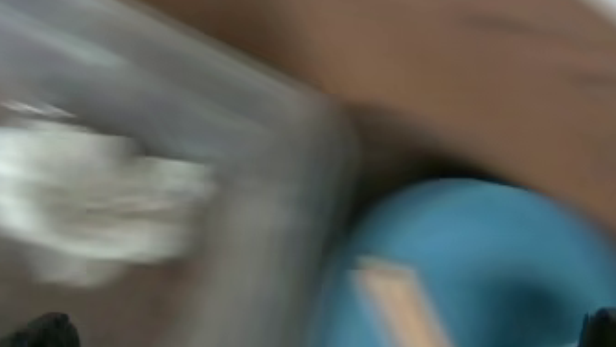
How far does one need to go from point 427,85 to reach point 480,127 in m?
0.046

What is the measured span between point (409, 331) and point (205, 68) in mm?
167

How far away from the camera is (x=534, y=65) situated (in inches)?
16.71

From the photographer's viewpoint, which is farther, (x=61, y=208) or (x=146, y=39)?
(x=146, y=39)

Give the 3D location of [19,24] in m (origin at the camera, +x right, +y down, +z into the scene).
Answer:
(-0.126, -0.065, 0.259)

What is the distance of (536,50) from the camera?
430mm

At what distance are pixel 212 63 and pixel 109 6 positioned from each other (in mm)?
57

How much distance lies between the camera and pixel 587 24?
1.526 feet

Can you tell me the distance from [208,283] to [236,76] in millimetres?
107

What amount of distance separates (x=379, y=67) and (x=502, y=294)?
0.153 meters

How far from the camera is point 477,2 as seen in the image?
1.359ft

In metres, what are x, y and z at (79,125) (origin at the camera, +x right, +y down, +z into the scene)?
(-0.102, -0.022, 0.270)

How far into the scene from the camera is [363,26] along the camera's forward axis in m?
0.364

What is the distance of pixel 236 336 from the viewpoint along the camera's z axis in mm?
279

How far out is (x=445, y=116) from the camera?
0.373 meters

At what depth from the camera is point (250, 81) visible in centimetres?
31.7

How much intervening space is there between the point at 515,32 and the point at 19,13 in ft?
1.063

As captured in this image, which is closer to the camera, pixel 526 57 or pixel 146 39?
pixel 146 39

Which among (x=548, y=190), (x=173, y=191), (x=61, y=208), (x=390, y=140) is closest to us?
(x=61, y=208)

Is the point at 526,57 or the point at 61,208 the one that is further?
the point at 526,57

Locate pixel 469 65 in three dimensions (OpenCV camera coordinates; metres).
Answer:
(0.109, -0.073, 0.396)

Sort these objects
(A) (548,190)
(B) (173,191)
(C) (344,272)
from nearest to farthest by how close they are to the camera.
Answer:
(B) (173,191) < (C) (344,272) < (A) (548,190)

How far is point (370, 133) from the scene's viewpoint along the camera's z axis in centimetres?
34.3
